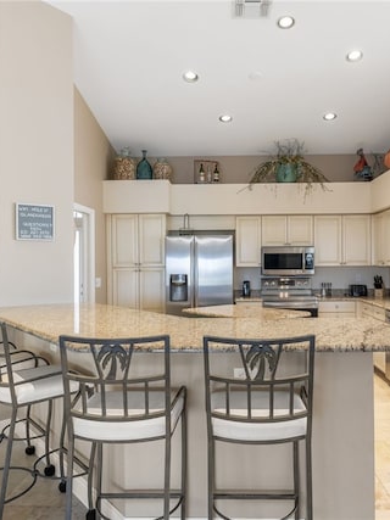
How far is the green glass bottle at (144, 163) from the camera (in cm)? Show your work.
Endpoints: (144, 149), (144, 180)
Physical size ≈ 40.4 cm
Apparent size = 180 − 149 = 31 px
Focal length ≈ 410 px
Depth = focal length × physical size / apparent size = 410 × 40.4 / 31 = 534.3 cm
